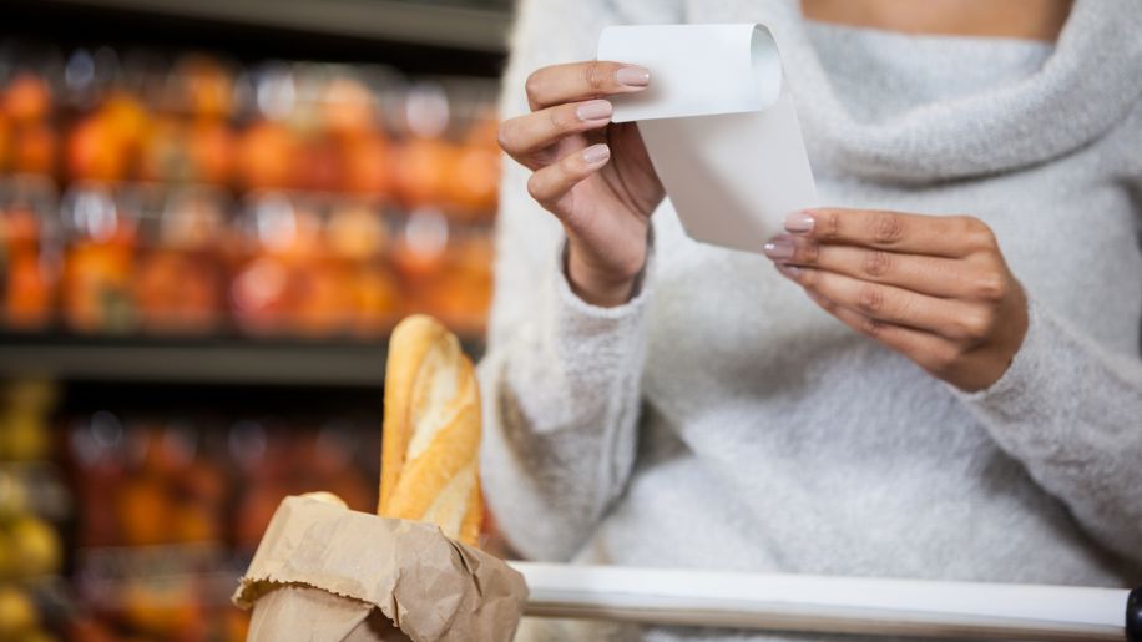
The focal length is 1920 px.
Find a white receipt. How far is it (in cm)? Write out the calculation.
Position in the image: (717, 126)
Edges: (660, 26), (774, 233)
Apparent span = √((774 − 660)² + (233 − 26)²) = 236 px
Actual span ≈ 13.3 cm
Distance = focal length × actual span / apparent span = 1920 × 13.3 / 236 = 108.2 cm
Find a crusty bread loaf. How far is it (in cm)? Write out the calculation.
Position in the image: (430, 431)
Edges: (418, 314), (445, 534)
Apparent span = √((445 − 418)² + (534 − 314)²) = 222 px
Actual span ≈ 13.1 cm
Distance = focal length × actual span / apparent span = 1920 × 13.1 / 222 = 113.3 cm
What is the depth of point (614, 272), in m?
1.188
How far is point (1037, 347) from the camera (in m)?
1.153
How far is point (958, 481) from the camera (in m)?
1.304
